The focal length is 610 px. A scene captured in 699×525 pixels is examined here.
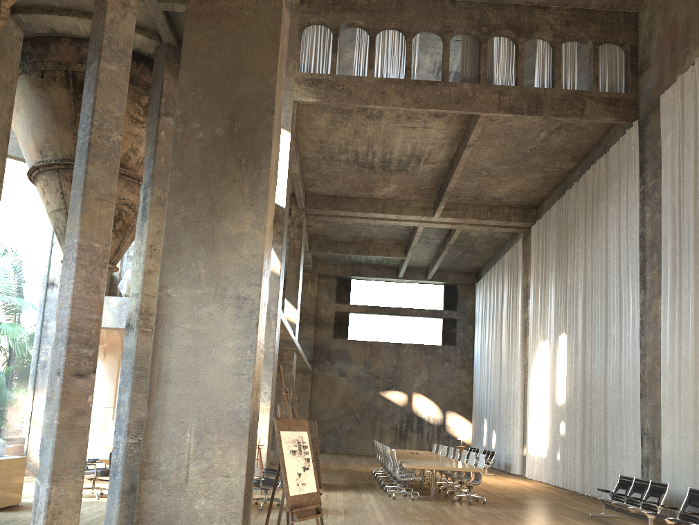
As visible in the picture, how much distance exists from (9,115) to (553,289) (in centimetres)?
1526

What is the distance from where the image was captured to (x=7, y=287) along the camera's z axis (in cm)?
4591

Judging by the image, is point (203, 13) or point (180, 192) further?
point (203, 13)

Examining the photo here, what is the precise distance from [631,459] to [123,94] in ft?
39.3

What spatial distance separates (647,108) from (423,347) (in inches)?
697

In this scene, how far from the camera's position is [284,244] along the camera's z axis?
14.0 metres

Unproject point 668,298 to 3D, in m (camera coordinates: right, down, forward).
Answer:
(6.27, 0.72, 11.99)

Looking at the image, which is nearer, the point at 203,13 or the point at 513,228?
the point at 203,13

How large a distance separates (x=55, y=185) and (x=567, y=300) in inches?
534

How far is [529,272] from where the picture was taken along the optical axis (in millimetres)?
21942

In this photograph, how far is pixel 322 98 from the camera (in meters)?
14.6

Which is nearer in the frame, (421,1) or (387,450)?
(387,450)

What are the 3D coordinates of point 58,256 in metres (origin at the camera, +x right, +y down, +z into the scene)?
(-6.44, -0.12, 13.59)

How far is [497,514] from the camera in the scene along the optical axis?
35.2 ft

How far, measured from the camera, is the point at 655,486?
1016cm

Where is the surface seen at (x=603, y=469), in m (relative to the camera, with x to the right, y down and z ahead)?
(5.95, 4.82, 13.72)

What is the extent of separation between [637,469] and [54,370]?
1160 cm

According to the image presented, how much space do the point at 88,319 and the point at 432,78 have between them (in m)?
18.8

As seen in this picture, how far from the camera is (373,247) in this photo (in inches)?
1063

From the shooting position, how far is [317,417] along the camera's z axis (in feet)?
95.1

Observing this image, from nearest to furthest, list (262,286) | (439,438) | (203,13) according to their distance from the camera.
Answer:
1. (262,286)
2. (203,13)
3. (439,438)

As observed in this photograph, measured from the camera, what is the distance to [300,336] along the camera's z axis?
97.4ft

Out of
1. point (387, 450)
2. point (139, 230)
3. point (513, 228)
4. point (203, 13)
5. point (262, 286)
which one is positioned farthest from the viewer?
point (513, 228)
